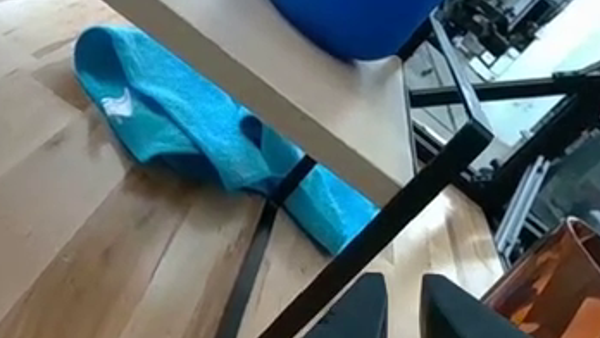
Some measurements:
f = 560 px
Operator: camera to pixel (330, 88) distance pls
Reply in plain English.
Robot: In camera coordinates, pixel (330, 88) has a depth of 219 mm.
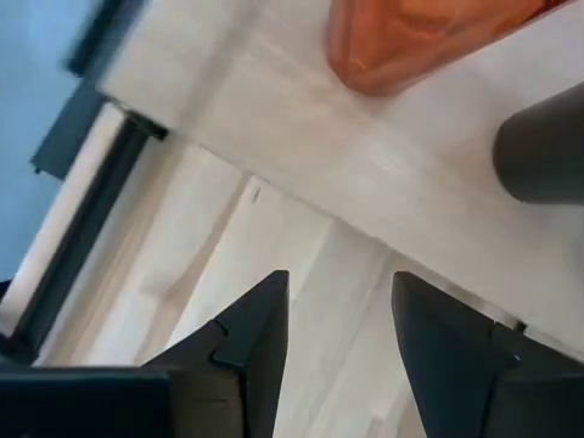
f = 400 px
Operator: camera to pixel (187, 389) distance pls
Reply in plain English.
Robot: In camera coordinates, pixel (187, 389) has a depth of 38 mm.
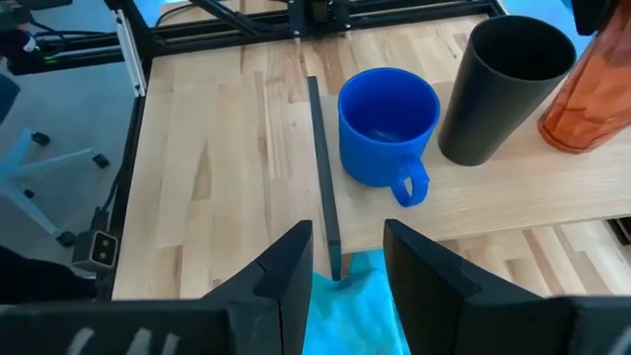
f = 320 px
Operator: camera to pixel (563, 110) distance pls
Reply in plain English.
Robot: In camera coordinates, pixel (563, 110) has a depth of 330 mm.
